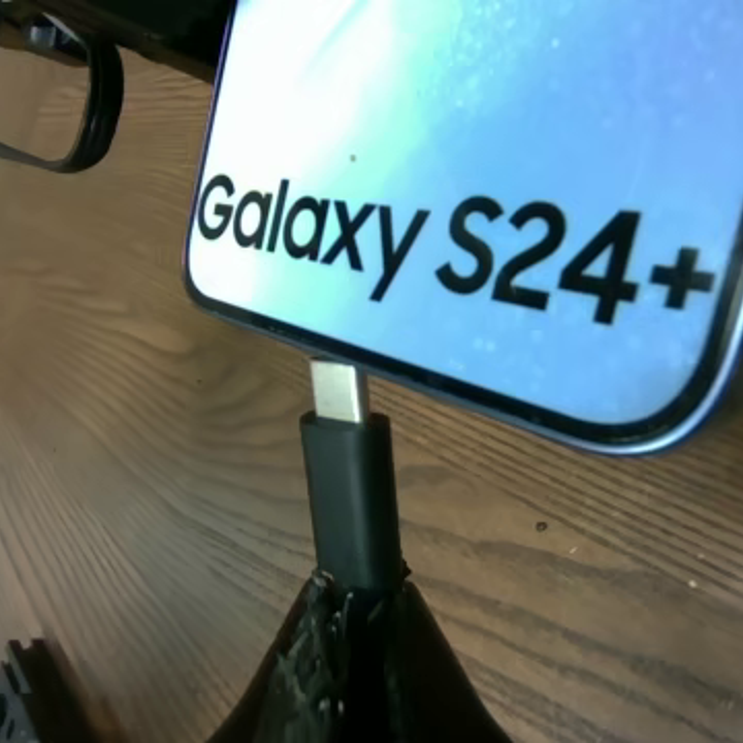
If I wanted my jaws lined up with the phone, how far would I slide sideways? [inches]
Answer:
Right by 0.5 inches
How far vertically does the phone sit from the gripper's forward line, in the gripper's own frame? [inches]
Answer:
Up by 2.4 inches
